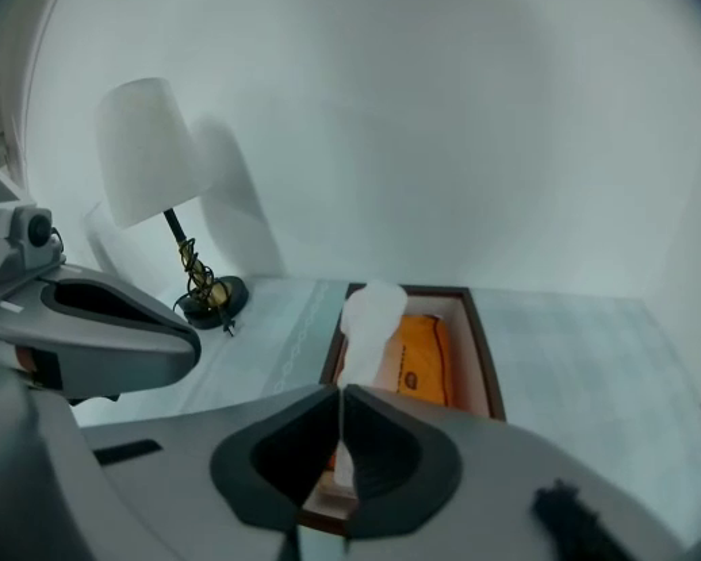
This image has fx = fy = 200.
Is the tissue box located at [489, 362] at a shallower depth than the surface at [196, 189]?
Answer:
Yes
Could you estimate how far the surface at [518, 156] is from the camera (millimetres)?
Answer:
193 mm
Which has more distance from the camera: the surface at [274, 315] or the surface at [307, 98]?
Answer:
The surface at [274, 315]
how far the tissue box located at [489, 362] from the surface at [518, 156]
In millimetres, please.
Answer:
250 mm
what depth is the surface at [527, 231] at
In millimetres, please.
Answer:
244 mm
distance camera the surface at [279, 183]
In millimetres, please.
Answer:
288 mm
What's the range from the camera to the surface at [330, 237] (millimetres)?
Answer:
330 mm
